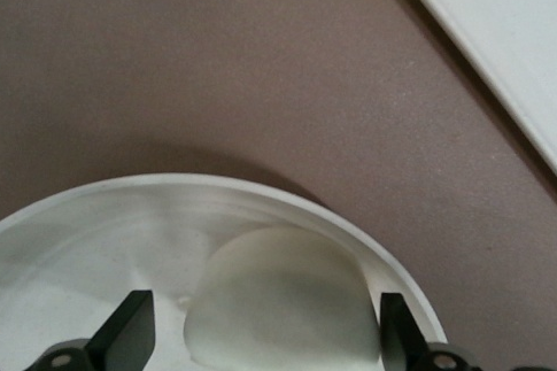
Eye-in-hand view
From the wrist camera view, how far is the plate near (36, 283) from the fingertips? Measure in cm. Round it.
8cm
